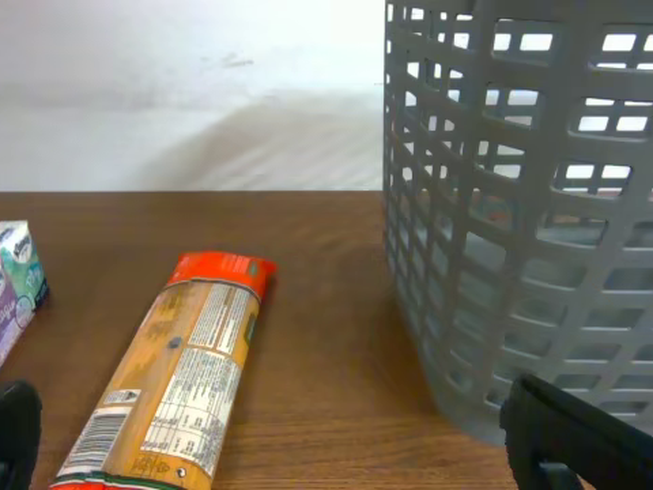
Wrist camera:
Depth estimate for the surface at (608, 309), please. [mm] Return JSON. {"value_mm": 210}
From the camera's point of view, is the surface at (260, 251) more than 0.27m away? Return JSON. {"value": true}
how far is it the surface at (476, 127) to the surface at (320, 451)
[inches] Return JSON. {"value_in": 8.2}
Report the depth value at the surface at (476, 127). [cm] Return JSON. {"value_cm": 19.1}
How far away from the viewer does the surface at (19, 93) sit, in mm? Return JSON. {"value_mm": 531}
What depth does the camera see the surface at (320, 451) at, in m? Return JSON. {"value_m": 0.274}
